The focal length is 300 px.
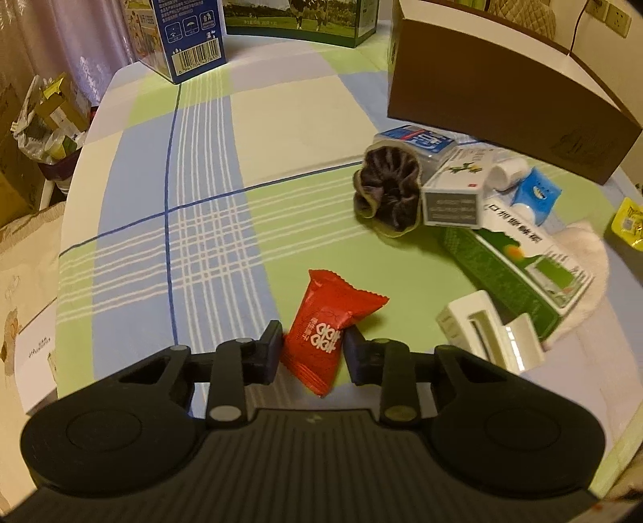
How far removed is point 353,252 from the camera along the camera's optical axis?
216 millimetres

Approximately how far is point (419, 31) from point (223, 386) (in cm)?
30.1

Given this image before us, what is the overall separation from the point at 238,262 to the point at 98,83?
4.884 feet

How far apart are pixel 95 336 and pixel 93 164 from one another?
0.713 feet

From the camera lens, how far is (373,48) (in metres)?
0.416

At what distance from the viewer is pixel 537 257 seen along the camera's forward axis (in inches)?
6.07

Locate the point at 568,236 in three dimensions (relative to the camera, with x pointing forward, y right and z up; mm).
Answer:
(168, 195, 14)

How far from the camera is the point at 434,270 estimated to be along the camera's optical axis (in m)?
0.207

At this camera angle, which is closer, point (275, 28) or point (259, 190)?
point (259, 190)

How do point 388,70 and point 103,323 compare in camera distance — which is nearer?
point 103,323

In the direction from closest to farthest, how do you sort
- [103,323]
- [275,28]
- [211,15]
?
[103,323]
[211,15]
[275,28]

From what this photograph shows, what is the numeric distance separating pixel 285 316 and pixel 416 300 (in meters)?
0.089

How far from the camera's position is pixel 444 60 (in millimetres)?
225

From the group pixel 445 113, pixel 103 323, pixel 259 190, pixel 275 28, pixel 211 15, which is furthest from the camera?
pixel 275 28

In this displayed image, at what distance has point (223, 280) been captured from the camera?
0.204 metres

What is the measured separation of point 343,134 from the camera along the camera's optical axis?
0.938 ft

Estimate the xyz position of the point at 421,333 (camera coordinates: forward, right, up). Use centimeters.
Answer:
(18.3, 7.0, -5.1)

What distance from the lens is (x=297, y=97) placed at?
1.059 ft

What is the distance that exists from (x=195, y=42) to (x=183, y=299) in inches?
14.44

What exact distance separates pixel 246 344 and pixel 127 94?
18.39 inches

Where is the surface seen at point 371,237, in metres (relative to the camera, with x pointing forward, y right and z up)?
(0.222, 0.043, 0.013)

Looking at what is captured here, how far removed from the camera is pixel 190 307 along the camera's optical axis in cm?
19.3

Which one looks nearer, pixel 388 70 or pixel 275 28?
pixel 388 70
